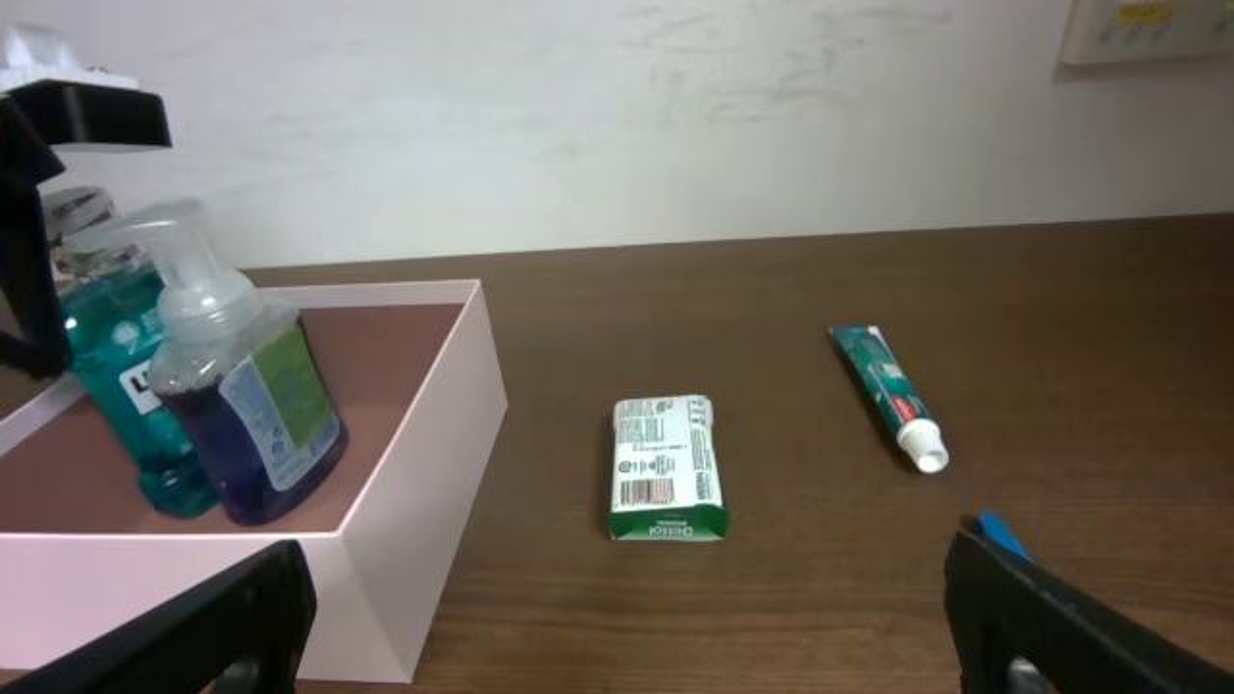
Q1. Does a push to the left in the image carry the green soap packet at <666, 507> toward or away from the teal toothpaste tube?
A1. away from

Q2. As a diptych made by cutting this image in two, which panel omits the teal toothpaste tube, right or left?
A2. left

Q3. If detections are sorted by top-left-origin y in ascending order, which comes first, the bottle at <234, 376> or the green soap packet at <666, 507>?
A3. the bottle

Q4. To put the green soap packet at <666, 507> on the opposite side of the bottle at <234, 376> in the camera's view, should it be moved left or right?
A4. left

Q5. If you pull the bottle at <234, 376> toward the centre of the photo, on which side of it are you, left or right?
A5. right

